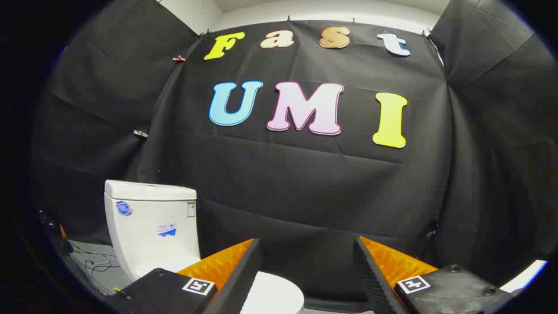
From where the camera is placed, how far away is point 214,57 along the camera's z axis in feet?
4.086

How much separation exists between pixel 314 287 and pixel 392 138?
0.887 m

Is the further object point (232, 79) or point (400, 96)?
point (232, 79)

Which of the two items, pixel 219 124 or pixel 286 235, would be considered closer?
pixel 286 235

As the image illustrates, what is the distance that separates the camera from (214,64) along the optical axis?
47.81 inches

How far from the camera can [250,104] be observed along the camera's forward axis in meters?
0.998

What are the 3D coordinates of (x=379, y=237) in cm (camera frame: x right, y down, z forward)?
(41.7, 39.9, 66.2)

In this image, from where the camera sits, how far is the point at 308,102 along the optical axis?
901 millimetres

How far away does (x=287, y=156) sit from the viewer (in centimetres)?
86.3

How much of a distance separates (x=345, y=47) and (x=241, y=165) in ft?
3.266

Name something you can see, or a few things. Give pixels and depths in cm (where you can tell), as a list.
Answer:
- toilet lid (275, 302)
- white toilet (165, 235): 48.4 cm
- black cloth wall (304, 188): 80.4 cm

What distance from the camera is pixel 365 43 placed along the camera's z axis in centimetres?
90.1

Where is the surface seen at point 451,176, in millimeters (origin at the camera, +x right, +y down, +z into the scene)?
(763, 98, 587)

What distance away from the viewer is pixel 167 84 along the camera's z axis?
1.253m

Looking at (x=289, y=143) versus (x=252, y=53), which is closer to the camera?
(x=289, y=143)

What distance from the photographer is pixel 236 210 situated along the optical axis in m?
0.869

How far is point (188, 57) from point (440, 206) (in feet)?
7.164

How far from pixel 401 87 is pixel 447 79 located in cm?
34.1
